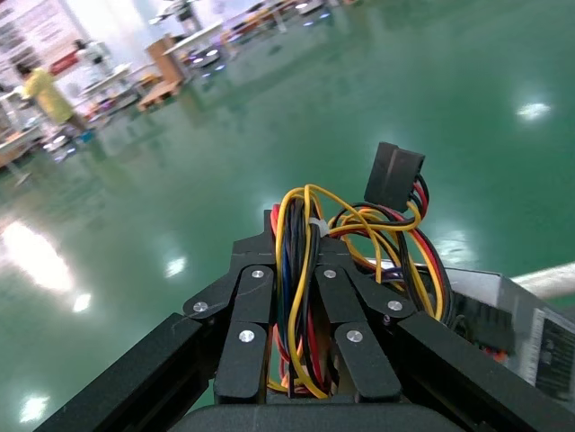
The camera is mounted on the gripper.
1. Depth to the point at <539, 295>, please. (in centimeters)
40.2 cm or so.
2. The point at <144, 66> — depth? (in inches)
245.5 in or so.
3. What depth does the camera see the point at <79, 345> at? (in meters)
That's 2.099 m.
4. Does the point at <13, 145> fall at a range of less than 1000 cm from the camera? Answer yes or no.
Yes
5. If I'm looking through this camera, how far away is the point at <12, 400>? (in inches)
About 75.9 in.
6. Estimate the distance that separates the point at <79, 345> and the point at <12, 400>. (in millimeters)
Around 410 mm, point to point.
